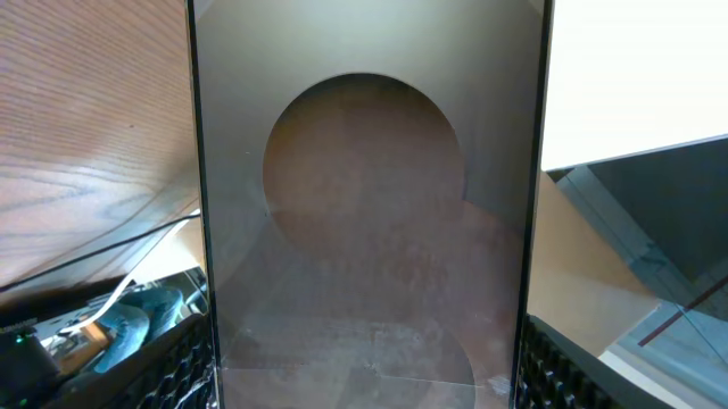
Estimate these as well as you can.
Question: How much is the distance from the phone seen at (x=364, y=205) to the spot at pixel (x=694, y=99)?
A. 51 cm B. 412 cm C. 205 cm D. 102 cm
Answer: A

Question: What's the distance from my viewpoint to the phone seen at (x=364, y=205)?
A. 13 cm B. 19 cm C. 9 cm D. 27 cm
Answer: C

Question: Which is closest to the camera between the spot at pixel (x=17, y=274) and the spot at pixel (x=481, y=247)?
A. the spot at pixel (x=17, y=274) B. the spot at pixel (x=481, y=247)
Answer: B

